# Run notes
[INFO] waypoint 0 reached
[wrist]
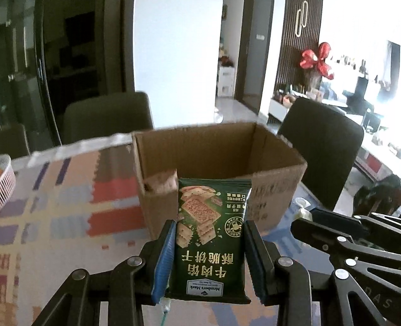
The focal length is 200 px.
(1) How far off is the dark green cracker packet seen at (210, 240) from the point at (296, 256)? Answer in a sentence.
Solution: The straight-line distance between the point at (296, 256) and the dark green cracker packet seen at (210, 240) is 0.266 metres.
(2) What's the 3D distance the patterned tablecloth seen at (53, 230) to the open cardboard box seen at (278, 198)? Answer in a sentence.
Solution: Taking depth into account, the patterned tablecloth seen at (53, 230) and the open cardboard box seen at (278, 198) are 0.426 metres apart.
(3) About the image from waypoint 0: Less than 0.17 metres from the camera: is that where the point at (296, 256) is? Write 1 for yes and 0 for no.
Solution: 0
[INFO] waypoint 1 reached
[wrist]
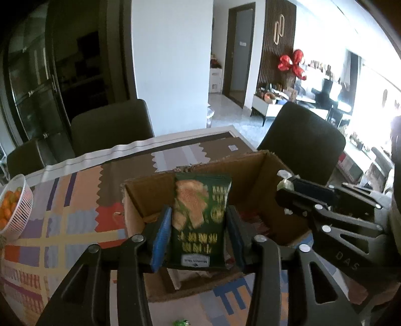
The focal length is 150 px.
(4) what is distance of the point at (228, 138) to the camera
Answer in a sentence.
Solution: The picture puts the point at (228, 138) at a depth of 0.531 metres.
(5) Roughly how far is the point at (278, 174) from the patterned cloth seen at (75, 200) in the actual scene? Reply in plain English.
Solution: Straight-line distance, the point at (278, 174) to the patterned cloth seen at (75, 200): 0.461 metres.
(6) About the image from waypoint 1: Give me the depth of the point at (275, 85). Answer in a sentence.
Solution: The point at (275, 85) appears at a camera distance of 2.022 metres.
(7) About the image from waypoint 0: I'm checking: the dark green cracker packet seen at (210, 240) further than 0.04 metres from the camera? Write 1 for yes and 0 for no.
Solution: 1
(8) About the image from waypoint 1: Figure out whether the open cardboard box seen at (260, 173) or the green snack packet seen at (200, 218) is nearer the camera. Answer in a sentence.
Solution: Of the open cardboard box seen at (260, 173) and the green snack packet seen at (200, 218), the one nearer the lens is the green snack packet.
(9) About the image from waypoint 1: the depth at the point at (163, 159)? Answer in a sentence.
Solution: The camera is separated from the point at (163, 159) by 0.442 metres.
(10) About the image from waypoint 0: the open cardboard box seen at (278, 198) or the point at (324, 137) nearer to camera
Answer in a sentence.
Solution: Depth-wise, of the open cardboard box seen at (278, 198) and the point at (324, 137), the nearer is the open cardboard box seen at (278, 198).
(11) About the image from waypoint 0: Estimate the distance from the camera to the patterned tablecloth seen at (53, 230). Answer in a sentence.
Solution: The patterned tablecloth seen at (53, 230) sits 0.295 metres from the camera.
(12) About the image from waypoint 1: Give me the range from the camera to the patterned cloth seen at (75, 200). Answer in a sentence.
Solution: The distance from the camera to the patterned cloth seen at (75, 200) comes out to 0.315 metres.
